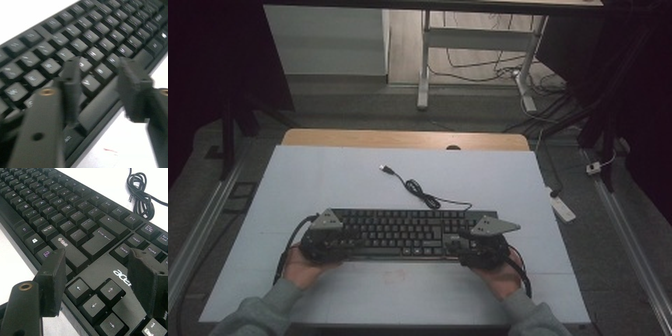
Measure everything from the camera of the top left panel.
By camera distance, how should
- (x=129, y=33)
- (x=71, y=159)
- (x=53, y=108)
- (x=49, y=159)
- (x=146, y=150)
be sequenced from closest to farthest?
1. (x=49, y=159)
2. (x=53, y=108)
3. (x=71, y=159)
4. (x=146, y=150)
5. (x=129, y=33)

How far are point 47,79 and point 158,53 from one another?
5.00 inches

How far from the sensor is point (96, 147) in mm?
134

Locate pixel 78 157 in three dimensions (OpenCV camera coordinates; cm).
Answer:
(-0.4, 5.7, 11.8)

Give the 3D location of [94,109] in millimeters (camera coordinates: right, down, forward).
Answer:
(9, 22, 131)

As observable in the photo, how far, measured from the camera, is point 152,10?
20.0cm

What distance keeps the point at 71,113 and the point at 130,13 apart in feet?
0.54

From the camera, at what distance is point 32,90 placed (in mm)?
135

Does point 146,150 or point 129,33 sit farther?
point 129,33

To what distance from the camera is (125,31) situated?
175 millimetres

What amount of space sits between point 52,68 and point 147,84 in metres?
0.09

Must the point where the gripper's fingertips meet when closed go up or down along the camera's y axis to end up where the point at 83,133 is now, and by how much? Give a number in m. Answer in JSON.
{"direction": "down", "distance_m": 0.045}

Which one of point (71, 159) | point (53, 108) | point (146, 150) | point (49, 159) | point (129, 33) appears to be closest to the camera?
point (49, 159)

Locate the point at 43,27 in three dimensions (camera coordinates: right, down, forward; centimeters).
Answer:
(-4.4, -6.2, 16.9)

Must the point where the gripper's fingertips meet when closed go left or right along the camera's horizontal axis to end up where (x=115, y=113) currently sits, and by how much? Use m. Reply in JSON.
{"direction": "right", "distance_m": 0.020}

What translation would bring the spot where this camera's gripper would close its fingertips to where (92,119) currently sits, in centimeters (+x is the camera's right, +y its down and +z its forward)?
(-0.1, 3.4, 2.0)

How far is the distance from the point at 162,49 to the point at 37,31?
0.14 meters

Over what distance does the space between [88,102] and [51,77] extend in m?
0.04

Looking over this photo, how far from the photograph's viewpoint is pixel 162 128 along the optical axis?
65 mm

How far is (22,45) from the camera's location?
0.15m

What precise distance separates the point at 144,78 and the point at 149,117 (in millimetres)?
22

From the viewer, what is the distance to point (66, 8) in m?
0.18

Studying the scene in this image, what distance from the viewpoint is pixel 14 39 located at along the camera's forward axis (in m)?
0.15

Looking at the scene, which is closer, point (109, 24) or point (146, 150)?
point (146, 150)

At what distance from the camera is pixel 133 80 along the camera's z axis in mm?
85

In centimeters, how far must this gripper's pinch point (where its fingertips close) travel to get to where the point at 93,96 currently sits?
3.6

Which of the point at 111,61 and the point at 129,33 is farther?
the point at 129,33
